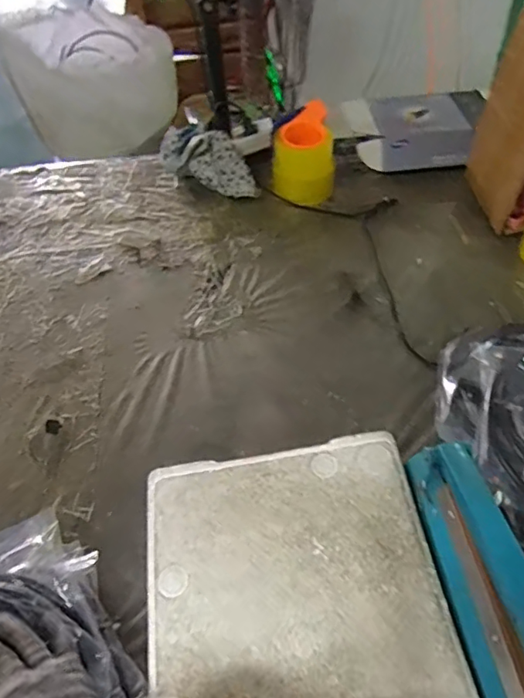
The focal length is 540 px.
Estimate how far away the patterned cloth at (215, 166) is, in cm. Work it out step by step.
Edge pixels: (159, 146), (259, 192)
Physical size ~ 20.8 cm
Apparent size = sqrt((259 - 159)**2 + (192 - 146)**2) = 110 px
Distance = focal length * physical size / apparent size = 540 * 20.8 / 110 = 102.1 cm
